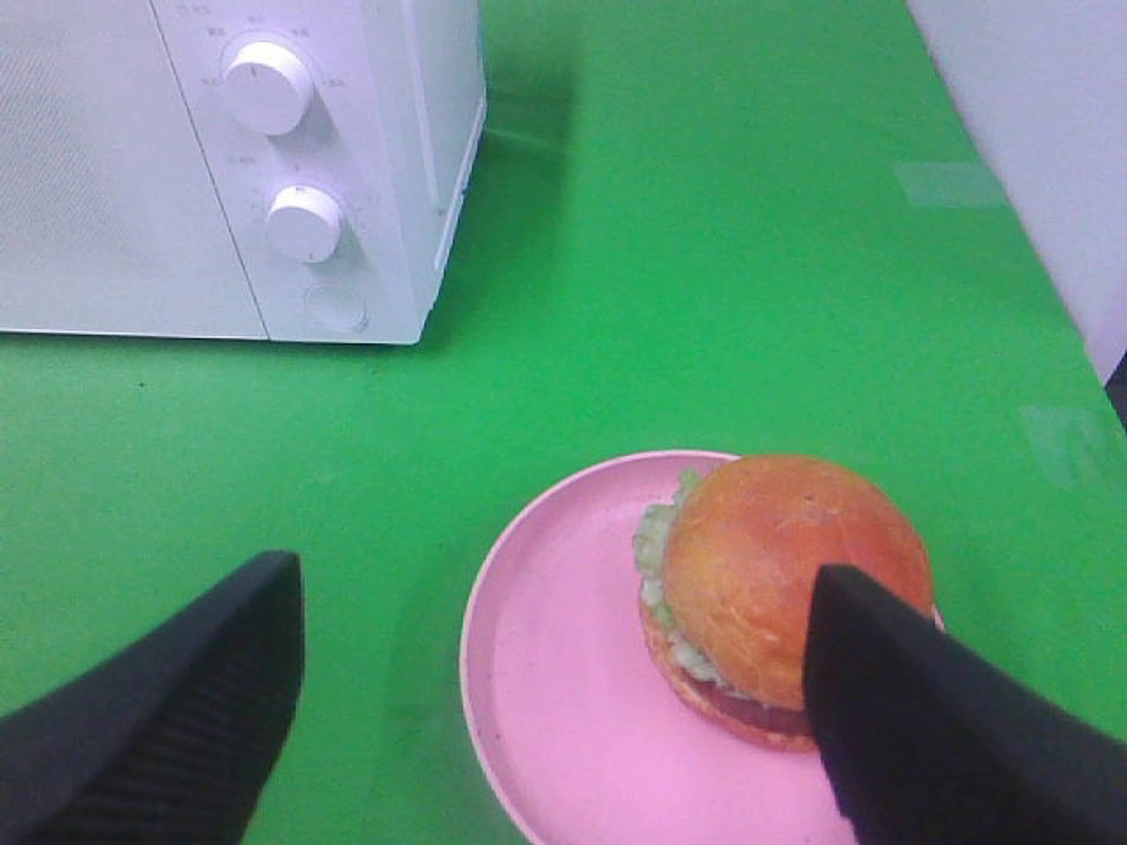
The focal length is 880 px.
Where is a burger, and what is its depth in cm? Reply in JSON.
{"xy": [777, 581], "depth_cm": 31.1}
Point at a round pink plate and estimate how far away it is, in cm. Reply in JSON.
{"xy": [564, 705], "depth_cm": 37.9}
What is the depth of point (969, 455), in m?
0.47
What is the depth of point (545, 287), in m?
0.57
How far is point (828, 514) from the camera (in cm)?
32.4
